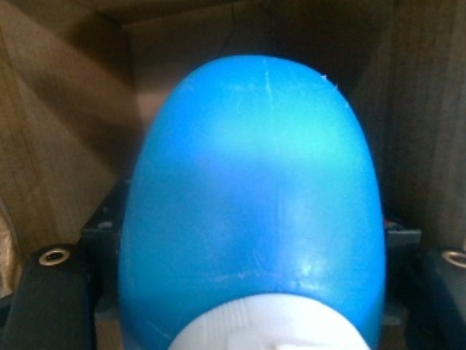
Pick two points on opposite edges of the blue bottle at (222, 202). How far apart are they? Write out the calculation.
Actual span ≈ 5.9 cm
Endpoints: (127, 202), (379, 202)
Span in the image = 379 - 127 = 252 px
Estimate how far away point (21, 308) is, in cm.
5.6
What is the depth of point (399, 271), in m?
0.08
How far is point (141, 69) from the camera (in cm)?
21.1
